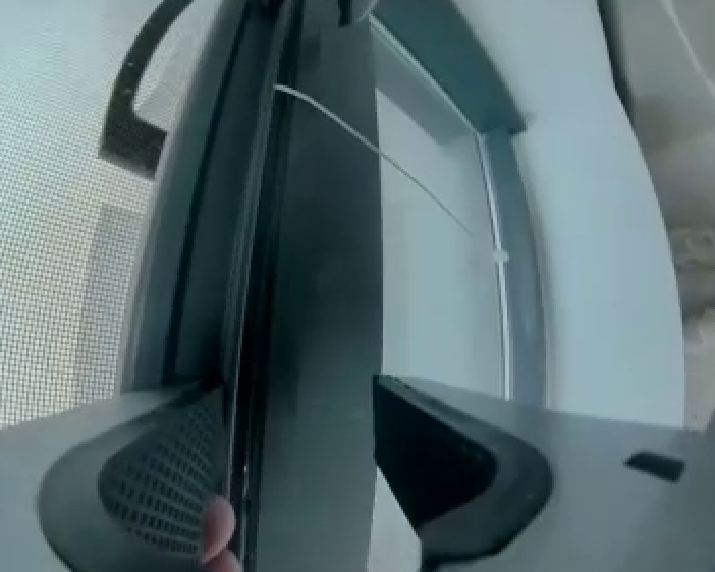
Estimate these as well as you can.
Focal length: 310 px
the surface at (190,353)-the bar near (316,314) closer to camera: The surface at (190,353).
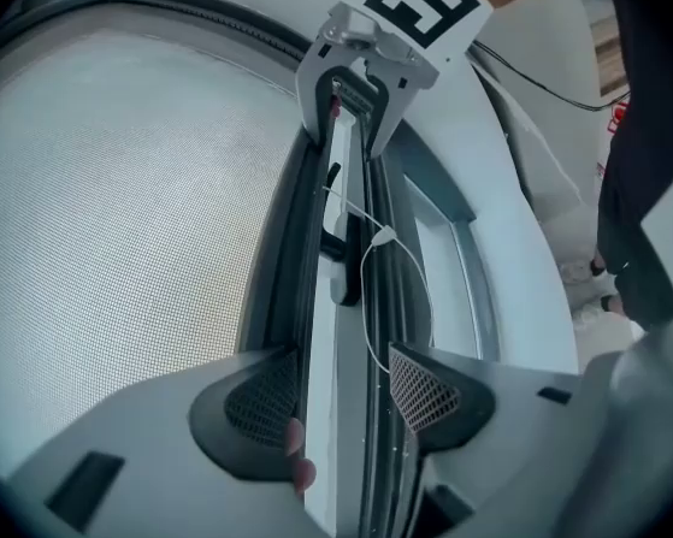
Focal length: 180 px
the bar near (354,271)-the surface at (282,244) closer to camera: The surface at (282,244).
